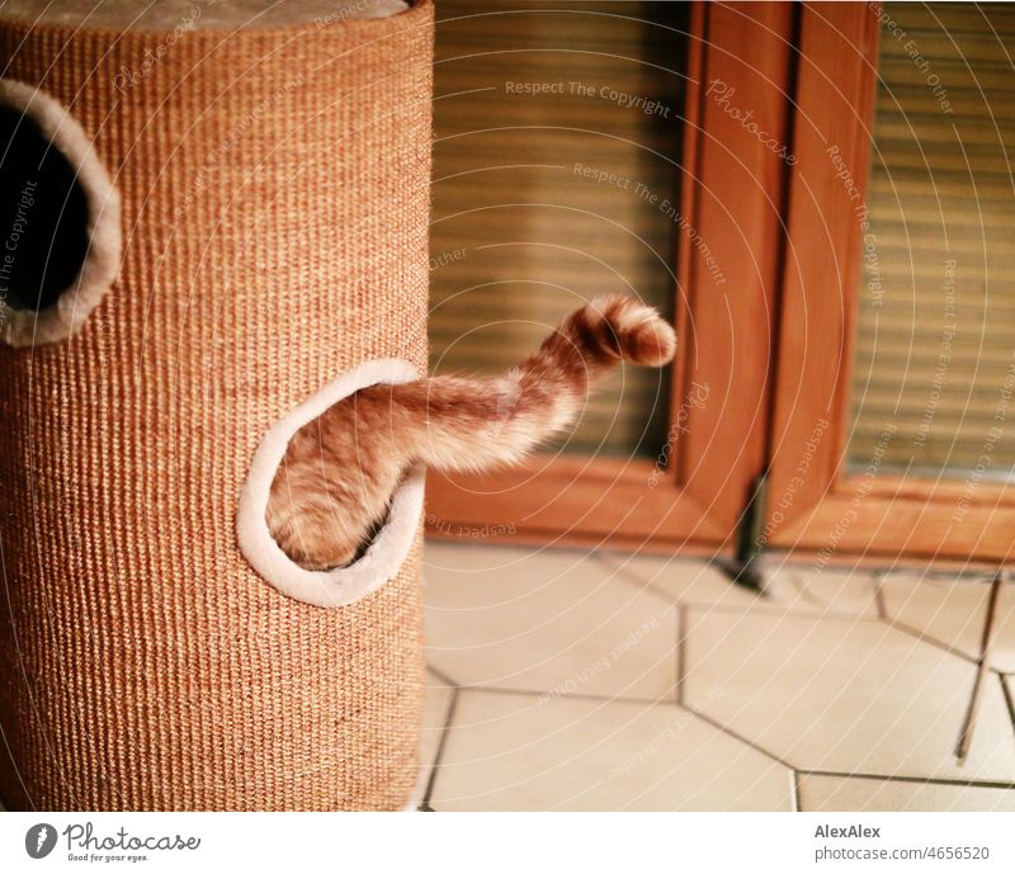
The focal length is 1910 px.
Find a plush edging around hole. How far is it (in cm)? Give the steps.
Pixel: (381, 544)
Edges: (310, 603), (353, 369)
Apparent size = √((353 - 310)² + (603 - 369)²) = 238 px
Actual size ≈ 20.1 cm
Distance from the camera = focal length · actual size / apparent size = 1910 · 20.1 / 238 = 161.3 cm
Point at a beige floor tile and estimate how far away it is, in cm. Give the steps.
Pixel: (596, 757)
Edges: (447, 747), (789, 773)
Apparent size = √((789 - 447)² + (773 - 747)²) = 343 px
Actual size ≈ 33.8 cm
Distance from the camera = focal length · actual size / apparent size = 1910 · 33.8 / 343 = 188.2 cm
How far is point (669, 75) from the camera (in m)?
2.126
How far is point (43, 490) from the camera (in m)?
1.602
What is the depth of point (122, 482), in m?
1.581
